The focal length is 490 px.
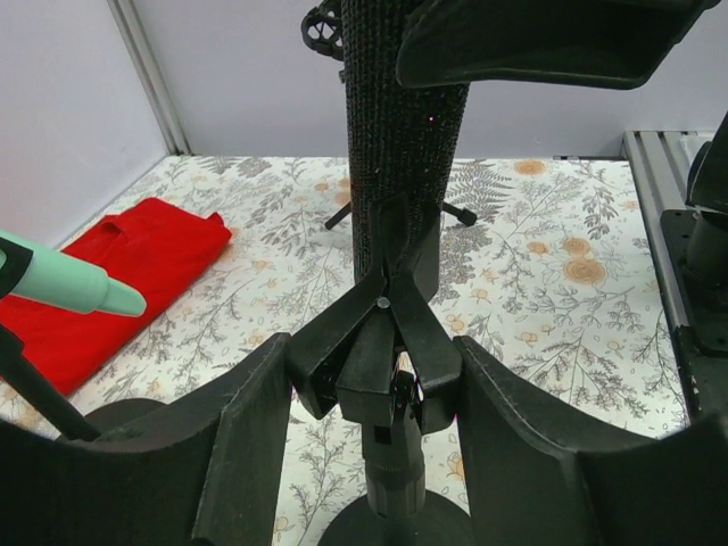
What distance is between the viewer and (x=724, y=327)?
377mm

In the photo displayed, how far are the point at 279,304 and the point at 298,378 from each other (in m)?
0.377

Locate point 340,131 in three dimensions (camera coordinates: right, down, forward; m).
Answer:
(-0.037, -0.229, 0.794)

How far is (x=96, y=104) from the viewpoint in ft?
2.388

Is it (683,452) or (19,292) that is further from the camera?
(19,292)

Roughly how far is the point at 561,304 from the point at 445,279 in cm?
11.3

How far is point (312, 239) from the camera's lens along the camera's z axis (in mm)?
578

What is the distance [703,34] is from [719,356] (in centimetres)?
44.1

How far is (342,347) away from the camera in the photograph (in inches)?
5.14

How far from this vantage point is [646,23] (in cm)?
12.6

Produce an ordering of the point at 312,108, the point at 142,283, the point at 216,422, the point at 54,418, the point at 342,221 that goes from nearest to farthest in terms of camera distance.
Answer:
the point at 216,422, the point at 54,418, the point at 142,283, the point at 342,221, the point at 312,108

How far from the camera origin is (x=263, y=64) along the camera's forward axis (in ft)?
2.484

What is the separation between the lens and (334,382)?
0.130m

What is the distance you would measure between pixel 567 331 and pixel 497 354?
65mm

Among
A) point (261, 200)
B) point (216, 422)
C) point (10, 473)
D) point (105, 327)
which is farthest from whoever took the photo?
point (261, 200)

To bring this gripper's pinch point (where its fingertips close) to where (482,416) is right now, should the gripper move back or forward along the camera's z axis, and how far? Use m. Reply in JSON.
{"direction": "back", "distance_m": 0.053}

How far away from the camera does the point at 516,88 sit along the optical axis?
0.678m

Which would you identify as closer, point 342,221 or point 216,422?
point 216,422

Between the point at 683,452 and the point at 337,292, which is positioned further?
the point at 337,292

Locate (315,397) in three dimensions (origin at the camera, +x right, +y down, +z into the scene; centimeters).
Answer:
(-1.2, 3.2, 12.7)

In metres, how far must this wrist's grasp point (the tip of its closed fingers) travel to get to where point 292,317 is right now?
0.337

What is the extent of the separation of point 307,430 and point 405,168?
27.4cm

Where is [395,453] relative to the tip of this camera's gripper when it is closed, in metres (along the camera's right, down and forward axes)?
(0.006, 0.037, 0.004)

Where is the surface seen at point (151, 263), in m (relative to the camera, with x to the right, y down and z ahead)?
(-0.225, -0.010, 0.528)

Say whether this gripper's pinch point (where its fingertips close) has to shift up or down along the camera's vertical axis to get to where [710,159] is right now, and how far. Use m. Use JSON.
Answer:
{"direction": "up", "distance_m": 0.105}

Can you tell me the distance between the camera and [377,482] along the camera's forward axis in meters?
0.169

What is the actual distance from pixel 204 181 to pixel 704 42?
0.692 metres
